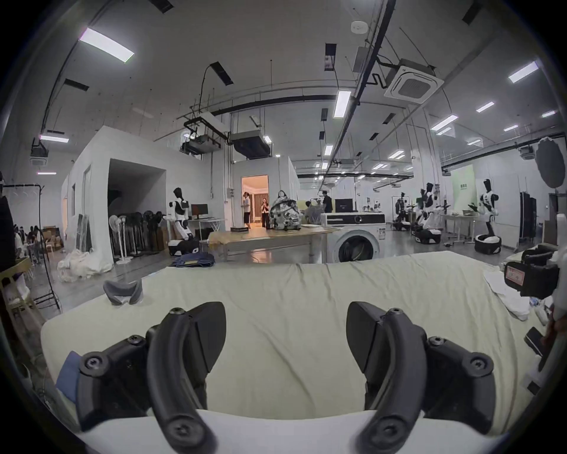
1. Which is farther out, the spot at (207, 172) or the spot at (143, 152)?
That would be the spot at (207, 172).
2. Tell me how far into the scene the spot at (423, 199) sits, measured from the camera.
3.52 m.
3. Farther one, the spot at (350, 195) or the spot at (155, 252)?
The spot at (350, 195) is deeper.
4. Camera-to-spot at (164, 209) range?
Around 4.10 m.
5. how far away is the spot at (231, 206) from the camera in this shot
Its depth is about 6.54 m.
